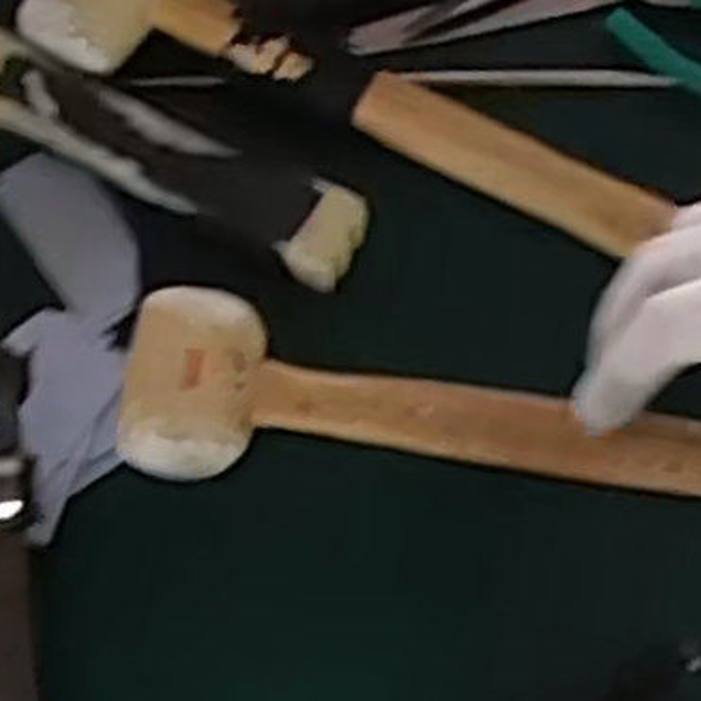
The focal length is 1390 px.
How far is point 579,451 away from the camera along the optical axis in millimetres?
467

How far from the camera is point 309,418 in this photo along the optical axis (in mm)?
468

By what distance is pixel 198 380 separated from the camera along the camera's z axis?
454mm

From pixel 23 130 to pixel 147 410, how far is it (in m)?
0.119

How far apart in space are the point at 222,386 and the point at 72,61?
13.8 cm

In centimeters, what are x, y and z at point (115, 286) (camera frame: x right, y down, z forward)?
(-8.5, -2.3, 50.2)

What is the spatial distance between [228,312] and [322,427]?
0.049 m

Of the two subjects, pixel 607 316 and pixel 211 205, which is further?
pixel 211 205

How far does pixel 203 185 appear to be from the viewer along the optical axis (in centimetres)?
48.7

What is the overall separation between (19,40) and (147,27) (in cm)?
4.6

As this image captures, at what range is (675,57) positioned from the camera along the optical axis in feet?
1.685

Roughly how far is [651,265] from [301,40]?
6.30 inches

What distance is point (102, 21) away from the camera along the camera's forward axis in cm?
49.7

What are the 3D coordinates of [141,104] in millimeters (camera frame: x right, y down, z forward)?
(-75, -89, 497)

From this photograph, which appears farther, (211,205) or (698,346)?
(211,205)

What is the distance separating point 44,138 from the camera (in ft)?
1.618

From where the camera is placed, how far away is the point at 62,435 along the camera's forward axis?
0.492 metres

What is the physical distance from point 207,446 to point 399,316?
9.9 centimetres

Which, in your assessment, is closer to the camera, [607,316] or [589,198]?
[607,316]

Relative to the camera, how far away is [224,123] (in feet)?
1.687

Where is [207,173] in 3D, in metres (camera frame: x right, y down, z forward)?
(-0.050, -0.062, 0.487)
